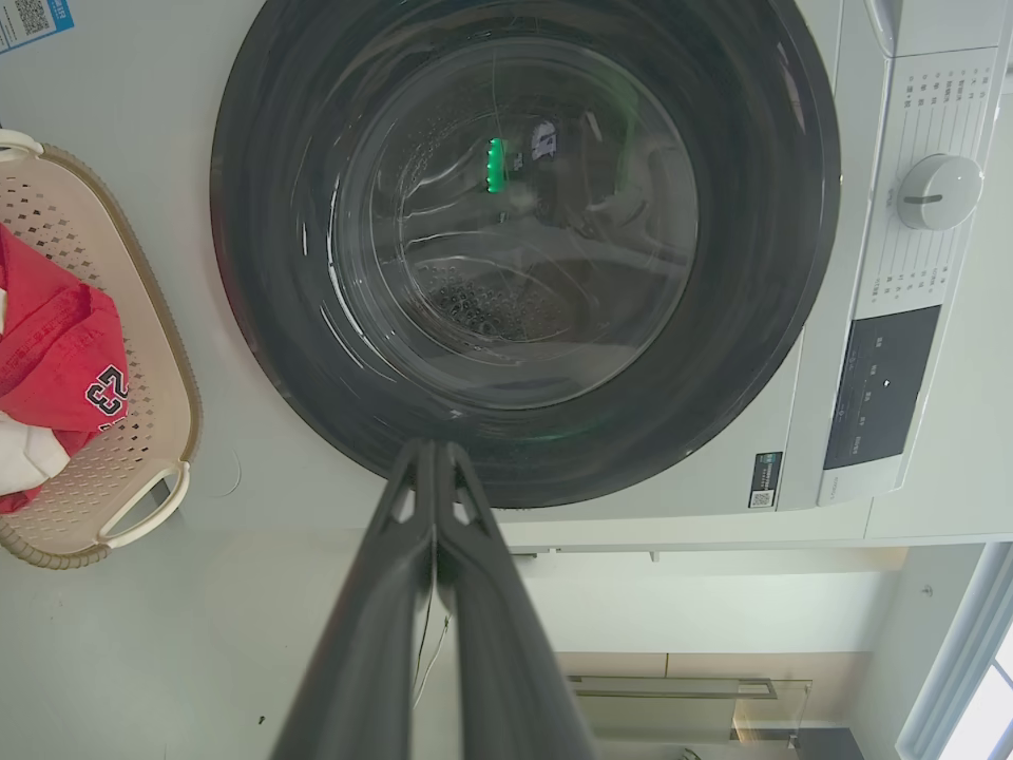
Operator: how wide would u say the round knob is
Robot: ~0.057 metres
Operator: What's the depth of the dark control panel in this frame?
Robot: ~0.448 metres
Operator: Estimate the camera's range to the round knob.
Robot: ~0.366 metres
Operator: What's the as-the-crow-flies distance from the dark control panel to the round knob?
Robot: ~0.164 metres
